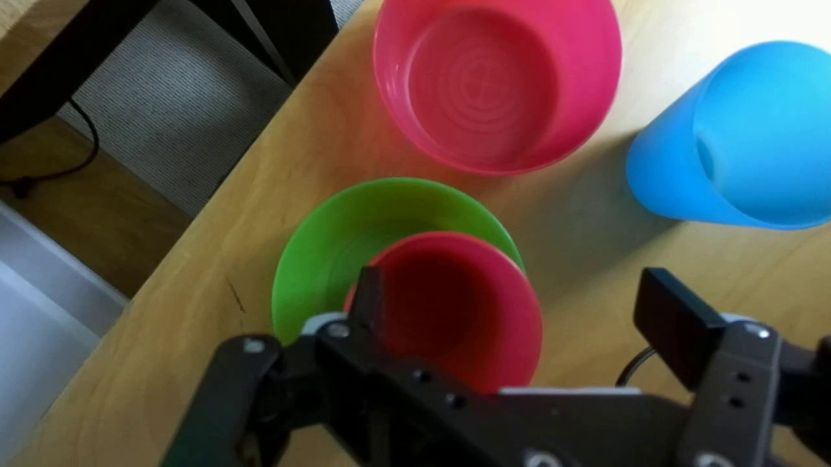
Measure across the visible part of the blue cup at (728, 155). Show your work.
Actual span ≈ 6.8 cm
Edge pixels: (728, 57), (728, 224)
Apparent span = 224 - 57 = 167 px
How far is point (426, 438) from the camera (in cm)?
8.1
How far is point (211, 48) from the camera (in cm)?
104.3
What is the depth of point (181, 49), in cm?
104.2
